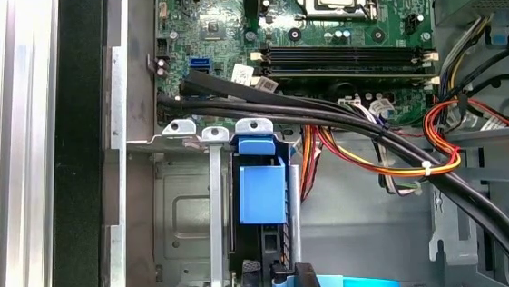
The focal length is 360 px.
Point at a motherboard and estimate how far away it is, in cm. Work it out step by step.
Location: (305, 4)
Opposite edges: (157, 18), (431, 18)
Size in pixels = 431 - 157 = 274 px
Physical size: about 24.5 cm
Distance from the camera = focal length * physical size / size in pixels = 360 * 24.5 / 274 = 32.2 cm
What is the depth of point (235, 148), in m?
0.17
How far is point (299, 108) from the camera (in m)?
0.24
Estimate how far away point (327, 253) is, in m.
0.32
